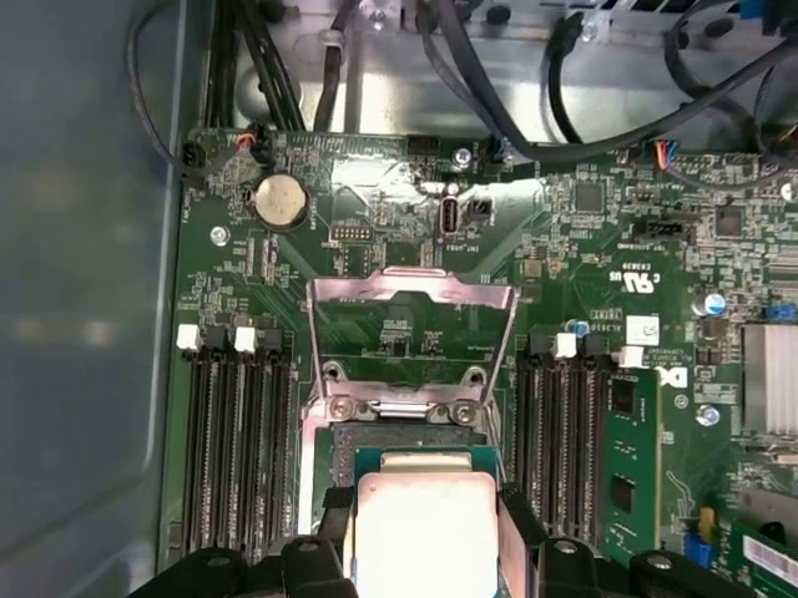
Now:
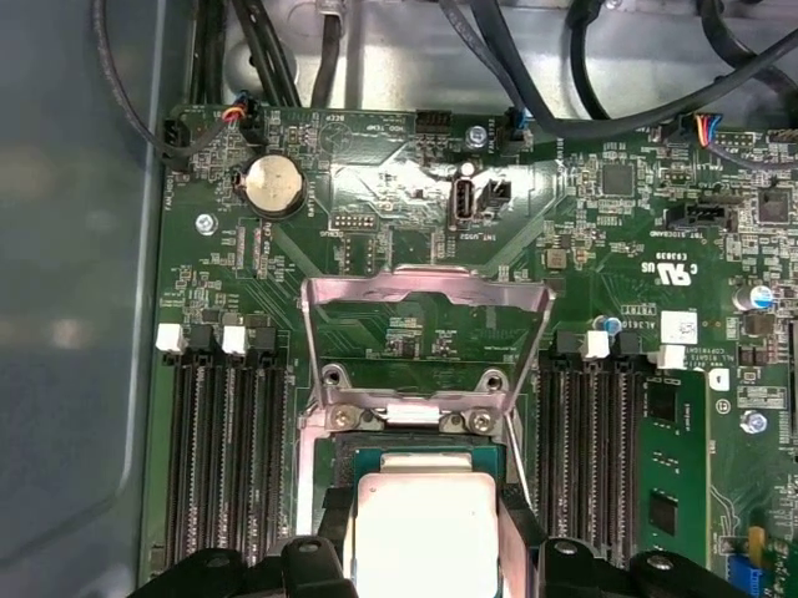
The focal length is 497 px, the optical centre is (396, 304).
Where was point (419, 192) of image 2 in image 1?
[410, 208]
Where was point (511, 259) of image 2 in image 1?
[492, 269]
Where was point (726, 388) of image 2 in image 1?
[684, 385]
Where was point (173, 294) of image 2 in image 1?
[190, 298]
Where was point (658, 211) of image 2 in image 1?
[625, 225]
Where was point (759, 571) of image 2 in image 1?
[708, 546]
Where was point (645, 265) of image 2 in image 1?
[612, 275]
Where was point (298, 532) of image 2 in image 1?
[300, 514]
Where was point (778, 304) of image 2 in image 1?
[732, 310]
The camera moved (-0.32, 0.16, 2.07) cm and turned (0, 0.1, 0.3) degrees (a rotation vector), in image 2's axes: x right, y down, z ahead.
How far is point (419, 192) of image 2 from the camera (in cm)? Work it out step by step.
Same point in image 1: (410, 208)
Lens distortion: small
With the camera's turn undone = (410, 208) rotated by (0, -0.1, -0.3) degrees = (409, 208)
Parallax in y = 208 − 192 = 16 px
Pixels from centre = 208 − 304 = -96 px
Depth = (focal length × move down − pixels from centre × move ahead) ÷ parallax = (497 × 0.16 − (-96) × 2.07) ÷ 16 = (79.52 − (-198.72)) ÷ 16 = 278.24 ÷ 16 = 17.4 cm
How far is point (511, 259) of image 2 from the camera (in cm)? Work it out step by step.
Same point in image 1: (492, 269)
Lens distortion: small
With the camera's turn undone = (492, 269) rotated by (0, -0.1, -0.3) degrees = (491, 269)
Parallax in x = 491 − 511 = -20 px
Pixels from centre = 491 − 396 = 95 px
Depth = (focal length × move right − pixels from centre × move ahead) ÷ parallax = (497 × (-0.32) − 95 × 2.07) ÷ (-20) = (-159.04 − 196.65) ÷ (-20) = -355.69 ÷ (-20) = 17.8 cm
